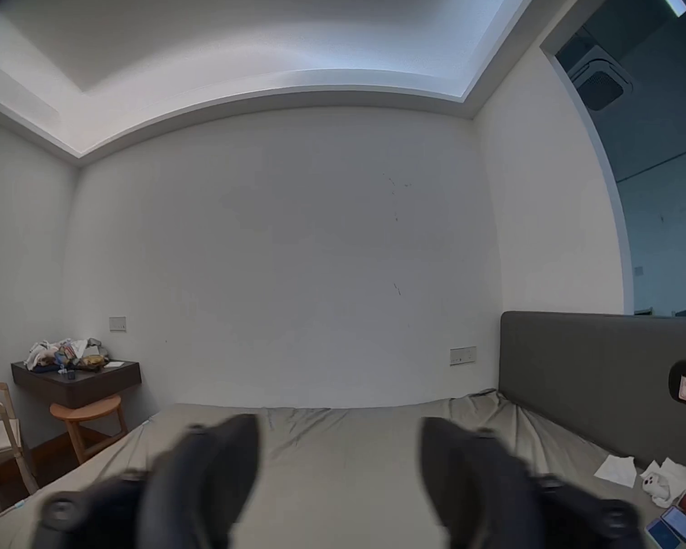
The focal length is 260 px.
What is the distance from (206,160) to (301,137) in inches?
24.64

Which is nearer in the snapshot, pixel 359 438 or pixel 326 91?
pixel 359 438

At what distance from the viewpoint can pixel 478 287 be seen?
1.39m

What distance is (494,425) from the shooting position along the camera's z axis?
894mm

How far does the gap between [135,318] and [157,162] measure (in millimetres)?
1075

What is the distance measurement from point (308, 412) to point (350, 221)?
105.5 cm

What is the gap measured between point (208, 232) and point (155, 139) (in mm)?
982

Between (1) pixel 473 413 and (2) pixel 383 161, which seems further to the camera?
(2) pixel 383 161

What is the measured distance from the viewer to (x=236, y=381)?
127.4 centimetres

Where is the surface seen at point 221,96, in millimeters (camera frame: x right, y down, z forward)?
(-799, -1213, 1355)

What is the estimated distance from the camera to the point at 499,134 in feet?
4.17

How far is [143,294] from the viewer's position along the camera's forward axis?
1.30 meters

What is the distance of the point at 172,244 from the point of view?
1.35 m

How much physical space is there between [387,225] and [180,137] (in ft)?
5.07

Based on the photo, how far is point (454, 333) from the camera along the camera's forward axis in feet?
4.44

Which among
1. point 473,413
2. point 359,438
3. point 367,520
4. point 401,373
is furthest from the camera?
point 401,373

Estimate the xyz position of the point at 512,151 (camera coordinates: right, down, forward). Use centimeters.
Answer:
(96.7, -73.8, 118.5)

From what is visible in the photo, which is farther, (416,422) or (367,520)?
(416,422)

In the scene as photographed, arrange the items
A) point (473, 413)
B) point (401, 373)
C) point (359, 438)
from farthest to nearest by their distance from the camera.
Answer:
point (401, 373), point (473, 413), point (359, 438)

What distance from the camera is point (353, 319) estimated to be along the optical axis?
1343 millimetres

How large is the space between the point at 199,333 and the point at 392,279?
112.8 cm

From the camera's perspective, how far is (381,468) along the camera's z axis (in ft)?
2.33

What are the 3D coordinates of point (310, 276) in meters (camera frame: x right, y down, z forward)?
(-0.170, 0.012, 1.361)
